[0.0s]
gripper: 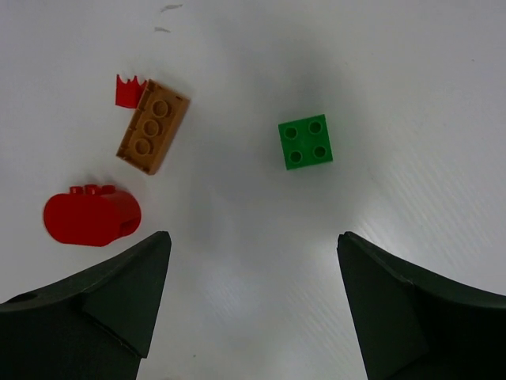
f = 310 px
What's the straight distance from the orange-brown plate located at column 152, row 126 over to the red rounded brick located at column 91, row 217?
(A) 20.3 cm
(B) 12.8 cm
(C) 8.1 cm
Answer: (C) 8.1 cm
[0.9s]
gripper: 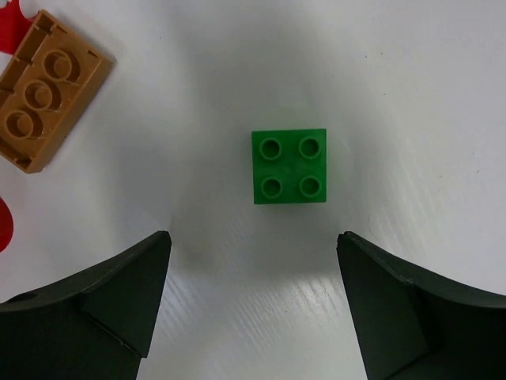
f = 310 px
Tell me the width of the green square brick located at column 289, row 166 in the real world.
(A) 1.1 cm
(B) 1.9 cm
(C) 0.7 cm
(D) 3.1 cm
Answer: (D) 3.1 cm
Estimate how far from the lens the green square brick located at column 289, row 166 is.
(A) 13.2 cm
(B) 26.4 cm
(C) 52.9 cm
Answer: (A) 13.2 cm
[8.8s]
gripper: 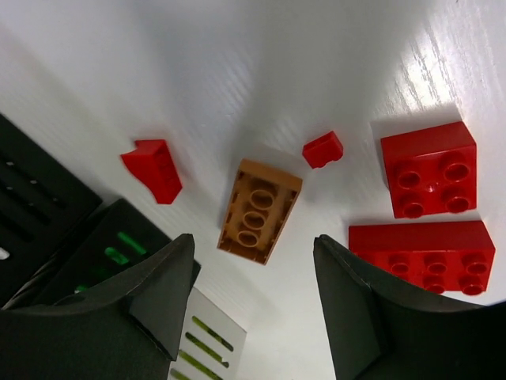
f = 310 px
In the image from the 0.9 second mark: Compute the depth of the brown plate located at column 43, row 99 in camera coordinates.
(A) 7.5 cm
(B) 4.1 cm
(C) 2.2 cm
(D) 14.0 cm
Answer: (D) 14.0 cm
